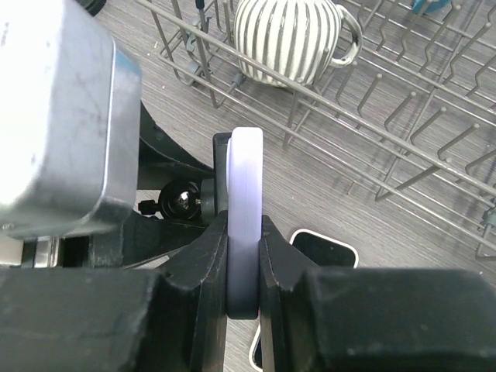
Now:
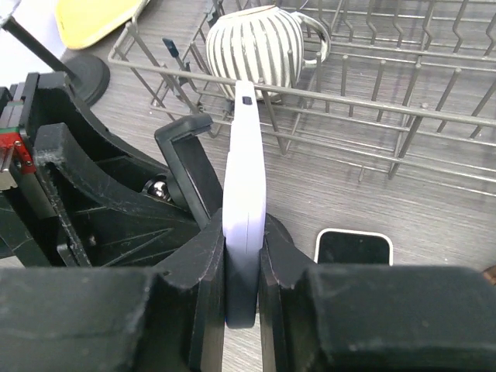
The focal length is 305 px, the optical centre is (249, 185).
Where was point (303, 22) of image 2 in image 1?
[344, 18]
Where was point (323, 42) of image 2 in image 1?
[355, 44]
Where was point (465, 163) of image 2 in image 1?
[439, 201]
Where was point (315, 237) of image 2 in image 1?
[291, 234]
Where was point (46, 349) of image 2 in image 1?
on the gripper
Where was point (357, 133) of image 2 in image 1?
[355, 143]
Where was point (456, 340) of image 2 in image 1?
on the gripper
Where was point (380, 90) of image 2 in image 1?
[388, 107]
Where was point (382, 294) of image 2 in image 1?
on the gripper
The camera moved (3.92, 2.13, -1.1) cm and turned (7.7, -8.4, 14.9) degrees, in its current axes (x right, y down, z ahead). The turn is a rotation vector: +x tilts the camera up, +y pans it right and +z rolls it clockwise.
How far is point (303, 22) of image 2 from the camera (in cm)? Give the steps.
In image 1: (344, 18)
Lens distortion: small
With the camera's turn undone = (344, 18) rotated by (-7.7, 8.4, -14.9) degrees = (346, 38)
Parallax in x = 346 − 303 = 43 px
Pixels from centre = 346 − 249 = 97 px
Depth = (focal length × move right − pixels from centre × move ahead) ÷ parallax = (305 × 3.92 − 97 × (-1.1)) ÷ 43 = (1195.6 − (-106.7)) ÷ 43 = 1302.3 ÷ 43 = 30.3 cm
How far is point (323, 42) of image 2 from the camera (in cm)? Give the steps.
In image 1: (355, 44)
Lens distortion: small
With the camera's turn undone = (355, 44) rotated by (-7.7, 8.4, -14.9) degrees = (364, 57)
Parallax in x = 364 − 323 = 41 px
Pixels from centre = 364 − 249 = 115 px
Depth = (focal length × move right − pixels from centre × move ahead) ÷ parallax = (305 × 3.92 − 115 × (-1.1)) ÷ 41 = (1195.6 − (-126.5)) ÷ 41 = 1322.1 ÷ 41 = 32.2 cm
